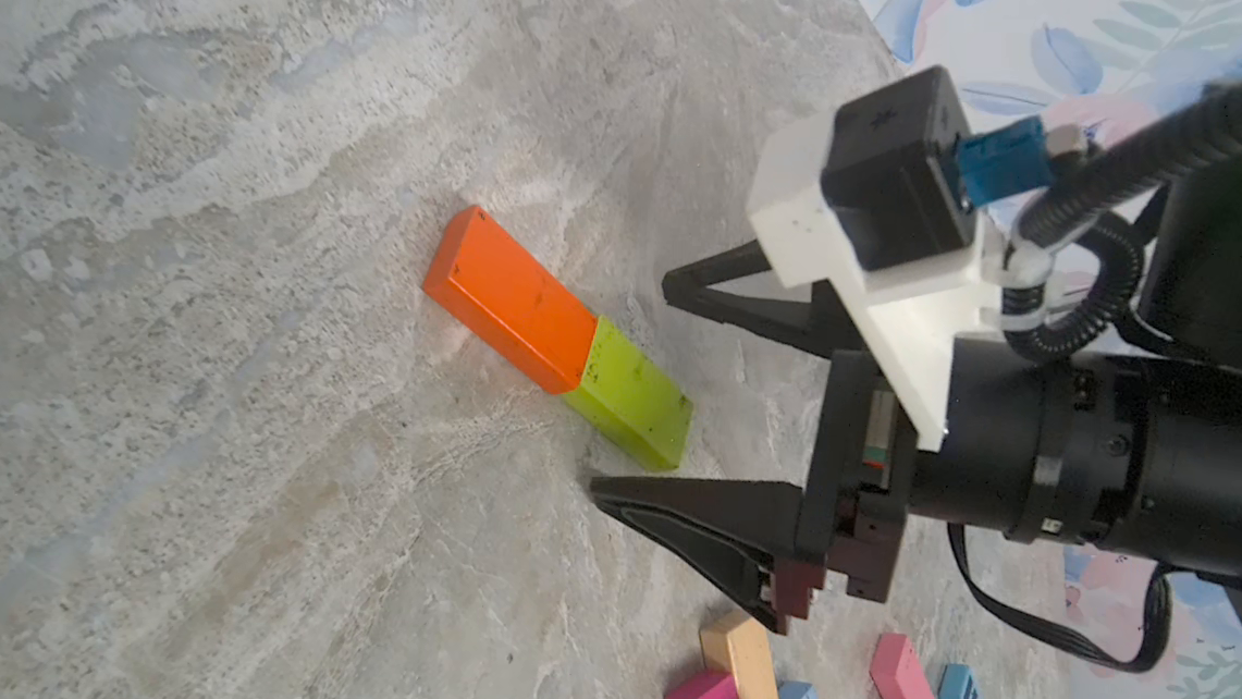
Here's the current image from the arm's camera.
How much does the orange block at (486, 278) measure along its longest side (inches)?
2.5 inches.
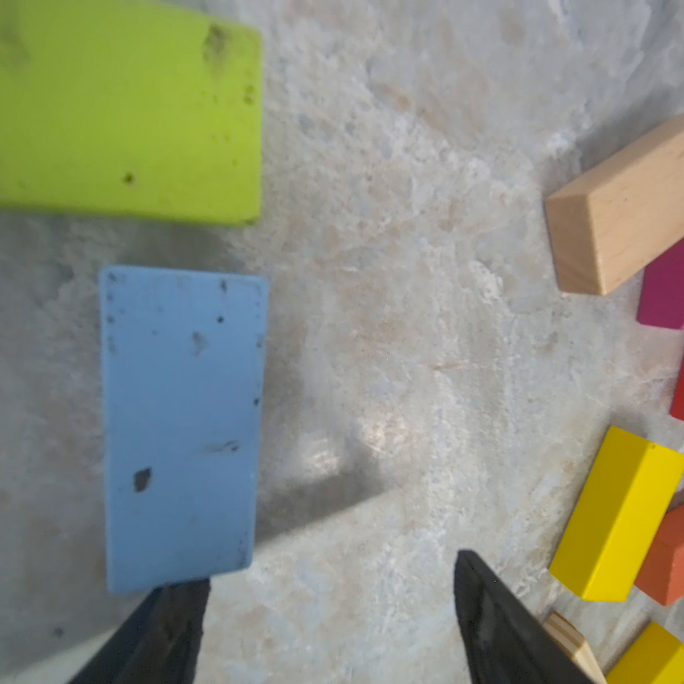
How much does the light blue block at (183, 321) measure along its longest side (inches)?
2.3 inches.
